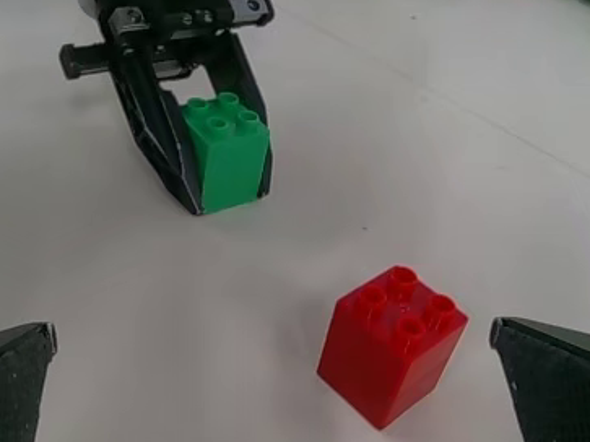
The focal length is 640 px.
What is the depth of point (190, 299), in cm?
25.2
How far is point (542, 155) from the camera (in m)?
0.359
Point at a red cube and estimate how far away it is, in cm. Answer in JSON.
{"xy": [392, 340], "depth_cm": 19.8}
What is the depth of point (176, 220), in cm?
28.6
